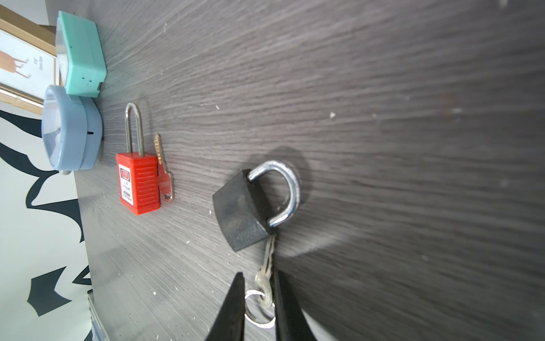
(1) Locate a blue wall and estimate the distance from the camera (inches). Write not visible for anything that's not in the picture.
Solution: not visible
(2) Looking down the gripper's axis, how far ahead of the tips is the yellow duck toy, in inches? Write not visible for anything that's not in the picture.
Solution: not visible
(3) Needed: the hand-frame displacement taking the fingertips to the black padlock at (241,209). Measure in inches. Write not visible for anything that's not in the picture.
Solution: 0.3 in left, then 1.2 in up, then 0.5 in forward.
